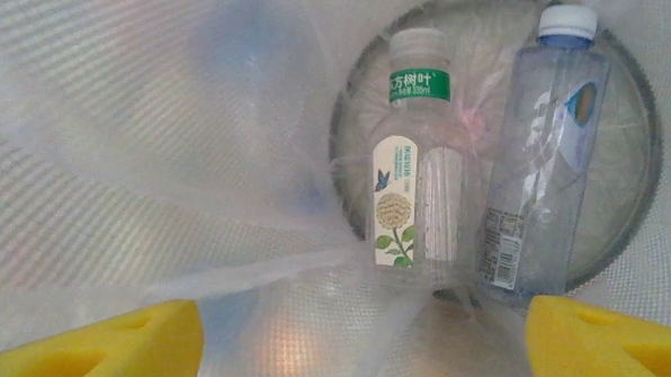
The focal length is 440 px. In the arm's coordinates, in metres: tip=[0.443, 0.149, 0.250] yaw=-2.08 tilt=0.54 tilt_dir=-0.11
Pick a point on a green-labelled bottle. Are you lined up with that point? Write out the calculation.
Green-labelled bottle: at (415, 176)
Spot straight below the gripper: (428, 222)
Error right in the picture ~ -0.007 m
Error up in the picture ~ 0.028 m
Picture right, in the arm's axes = (cos(yaw), sin(yaw)) = (cos(-2.08), sin(-2.08)) = (-0.487, -0.873)
Picture up, in the arm's axes = (-sin(yaw), cos(yaw)) = (0.873, -0.487)
Move = error right * picture right + error up * picture up = -0.007 * (-0.487, -0.873) + 0.028 * (0.873, -0.487) = (0.028, -0.008) m
Goal = tip + move = (0.443, 0.149) + (0.028, -0.008) = (0.471, 0.141) m
Length of the move = sqrt(0.028**2 + (-0.008)**2) = 0.029 m
Lined up (within 0.02 m)? 0.029 >= 0.02, so no
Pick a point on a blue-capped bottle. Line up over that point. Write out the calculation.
Blue-capped bottle: at (546, 176)
Spot straight below the gripper: (428, 222)
Error right in the picture ~ 0.068 m
Error up in the picture ~ 0.028 m
Picture right, in the arm's axes = (cos(yaw), sin(yaw)) = (cos(-2.08), sin(-2.08)) = (-0.487, -0.873)
Picture up, in the arm's axes = (-sin(yaw), cos(yaw)) = (0.873, -0.487)
Move = error right * picture right + error up * picture up = 0.068 * (-0.487, -0.873) + 0.028 * (0.873, -0.487) = (-0.009, -0.073) m
Goal = tip + move = (0.443, 0.149) + (-0.009, -0.073) = (0.434, 0.076) m
Length of the move = sqrt((-0.009)**2 + (-0.073)**2) = 0.074 m
Lined up already (within 0.02 m)? 0.074 >= 0.02, so no
